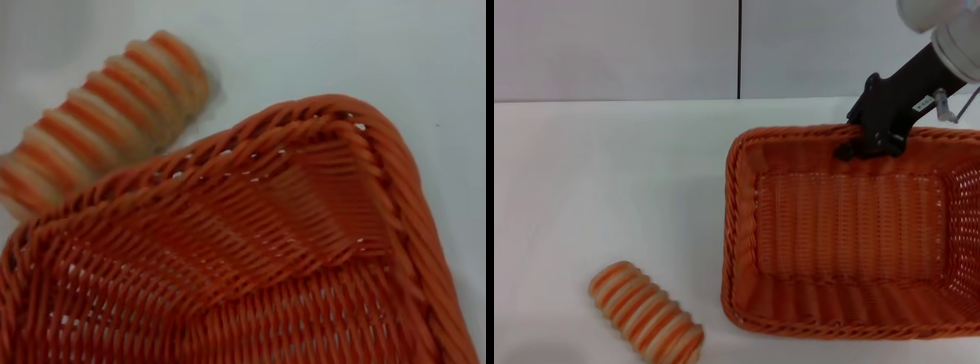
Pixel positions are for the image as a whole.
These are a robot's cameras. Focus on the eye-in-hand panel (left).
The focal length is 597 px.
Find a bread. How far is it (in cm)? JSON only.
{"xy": [96, 116], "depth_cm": 34.6}
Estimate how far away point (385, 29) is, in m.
0.420
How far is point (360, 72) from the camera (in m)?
0.403
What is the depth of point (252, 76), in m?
0.406
